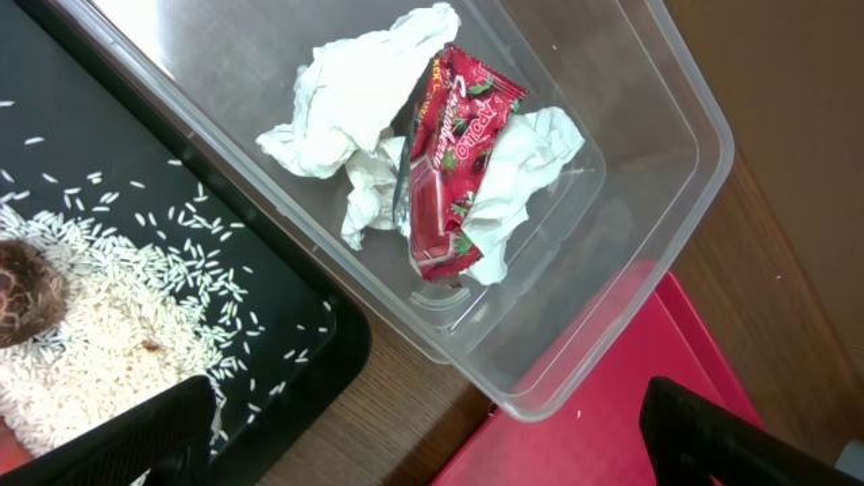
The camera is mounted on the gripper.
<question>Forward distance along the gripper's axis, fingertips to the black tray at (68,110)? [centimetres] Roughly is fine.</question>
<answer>About 14 cm</answer>
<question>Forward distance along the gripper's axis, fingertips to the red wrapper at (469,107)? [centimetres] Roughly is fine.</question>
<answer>About 18 cm</answer>
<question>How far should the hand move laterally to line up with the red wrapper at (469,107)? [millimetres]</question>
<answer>20 mm right</answer>
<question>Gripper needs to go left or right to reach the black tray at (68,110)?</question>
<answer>Left</answer>
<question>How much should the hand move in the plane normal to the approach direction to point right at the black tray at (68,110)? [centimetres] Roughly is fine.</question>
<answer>17 cm left and 4 cm up</answer>
